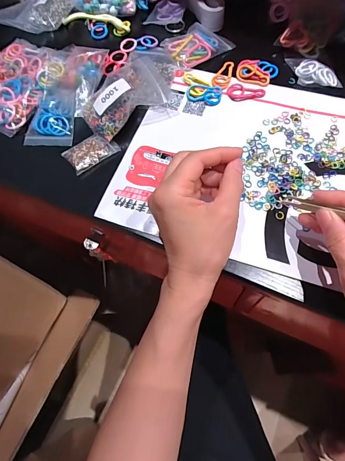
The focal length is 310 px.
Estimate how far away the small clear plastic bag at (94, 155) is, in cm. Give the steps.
Edges: (73, 167), (114, 142)
Actual span ~ 5.8 cm
Span in the image = sqrt((114 - 73)**2 + (167 - 142)**2) = 48 px
Distance = focal length * actual span / span in the image = 310 * 5.8 / 48 = 37.5 cm
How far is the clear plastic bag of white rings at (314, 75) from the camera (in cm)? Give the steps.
Edges: (285, 59), (342, 87)
Actual span ~ 8.4 cm
Span in the image = sqrt((342 - 285)**2 + (87 - 59)**2) = 64 px
Distance = focal length * actual span / span in the image = 310 * 8.4 / 64 = 40.7 cm
